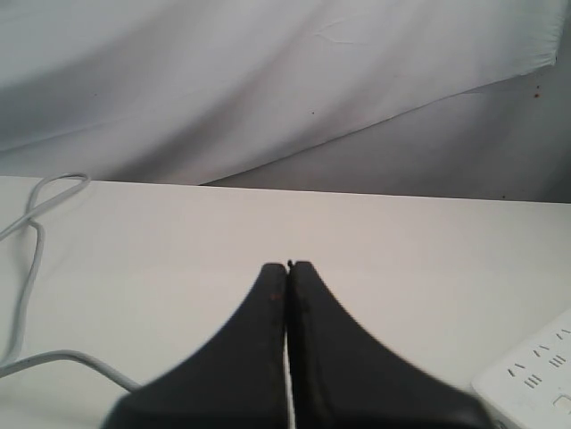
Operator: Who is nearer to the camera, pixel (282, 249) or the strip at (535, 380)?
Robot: Pretty sure it's the strip at (535, 380).
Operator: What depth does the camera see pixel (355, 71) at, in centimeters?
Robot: Looks like 95.5 cm.
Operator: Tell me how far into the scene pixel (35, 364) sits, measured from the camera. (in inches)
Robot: 13.6 in or so.
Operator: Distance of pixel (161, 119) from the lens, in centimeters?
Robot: About 93.7 cm.
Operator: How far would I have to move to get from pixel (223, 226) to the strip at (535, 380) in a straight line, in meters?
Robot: I'd say 0.396 m.
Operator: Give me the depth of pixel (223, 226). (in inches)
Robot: Looks like 24.0 in.
